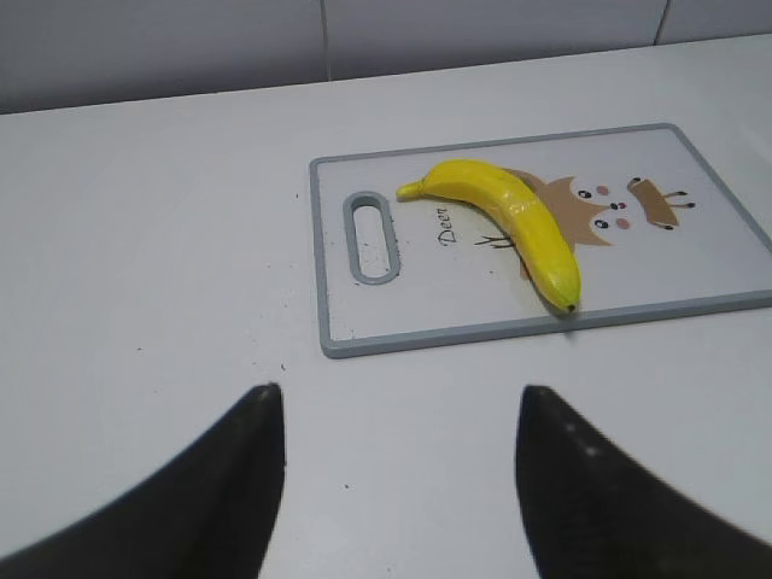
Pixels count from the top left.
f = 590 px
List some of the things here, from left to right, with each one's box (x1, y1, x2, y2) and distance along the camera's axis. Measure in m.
1. white cutting board: [311, 124, 772, 357], 0.481 m
2. yellow banana: [397, 159, 581, 311], 0.420 m

